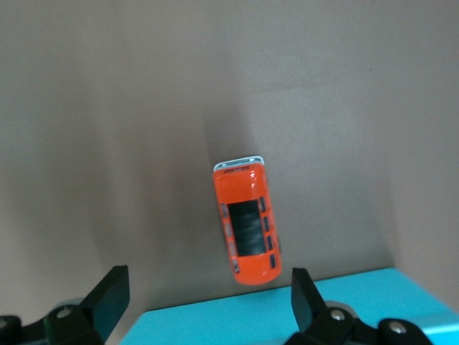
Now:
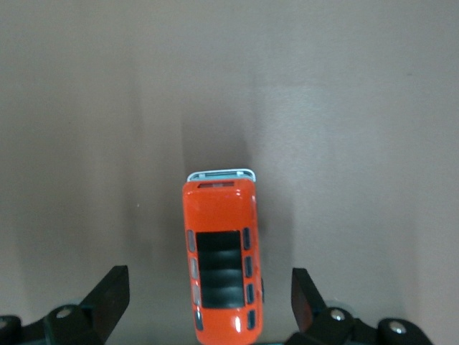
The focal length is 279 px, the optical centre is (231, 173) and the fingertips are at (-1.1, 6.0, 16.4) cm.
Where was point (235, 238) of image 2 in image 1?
[254, 205]
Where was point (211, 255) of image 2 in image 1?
[239, 219]
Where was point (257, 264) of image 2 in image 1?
[272, 222]
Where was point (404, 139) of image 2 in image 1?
[372, 119]
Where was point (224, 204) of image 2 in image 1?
[243, 183]
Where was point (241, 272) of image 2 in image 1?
[261, 228]
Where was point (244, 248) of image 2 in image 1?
[262, 211]
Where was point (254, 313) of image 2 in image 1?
[273, 256]
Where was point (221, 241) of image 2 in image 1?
[244, 208]
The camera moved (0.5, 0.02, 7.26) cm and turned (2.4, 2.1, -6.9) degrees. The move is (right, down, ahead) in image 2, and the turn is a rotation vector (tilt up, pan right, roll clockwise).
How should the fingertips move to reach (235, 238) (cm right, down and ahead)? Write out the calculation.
In image 1: (254, 205)
Lens distortion: small
Corrected for the turn = (254, 205) rotated by (-2.4, -2.1, 6.9) degrees = (239, 219)
Shift in y = 219 - 238 = -19 px
Pixels from centre = 219 - 173 = 46 px
Depth = (focal length * move down - pixels from centre * move ahead) / shift = (279 * 0.02 - 46 * 7.26) / (-19) = (5.58 - 333.96) / (-19) = -328.38 / (-19) = 17.3 cm
Right of the camera = (x - centre x) * depth / focal length = (235 - 231) * 17.3 / 279 = 0.2 cm
Down from the camera = (y - centre y) * depth / focal length = (238 - 173) * 17.3 / 279 = 4.0 cm
From the fingertips = (right, down, depth) - fingertips = (0.2, 4.0, 17.3) - (-1.1, 6.0, 16.4) = (1.3, -2.0, 0.9) cm
Between the fingers? no
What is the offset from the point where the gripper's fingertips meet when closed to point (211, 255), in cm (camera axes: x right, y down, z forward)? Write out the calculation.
In image 1: (239, 219)
Lens distortion: small
Corrected for the turn = (239, 219) rotated by (-2.4, -2.1, 6.9) degrees = (222, 231)
Shift in y = 231 - 255 = -24 px
Pixels from centre = 231 - 173 = 58 px
Depth = (focal length * move down - pixels from centre * move ahead) / shift = (279 * 0.02 - 58 * 7.26) / (-24) = (5.58 - 421.08) / (-24) = -415.5 / (-24) = 17.3 cm
Right of the camera = (x - centre x) * depth / focal length = (211 - 231) * 17.3 / 279 = -1.2 cm
Down from the camera = (y - centre y) * depth / focal length = (255 - 173) * 17.3 / 279 = 5.1 cm
From the fingertips = (right, down, depth) - fingertips = (-1.2, 5.1, 17.3) - (-1.1, 6.0, 16.4) = (-0.1, -0.9, 0.9) cm
Between the fingers? maybe
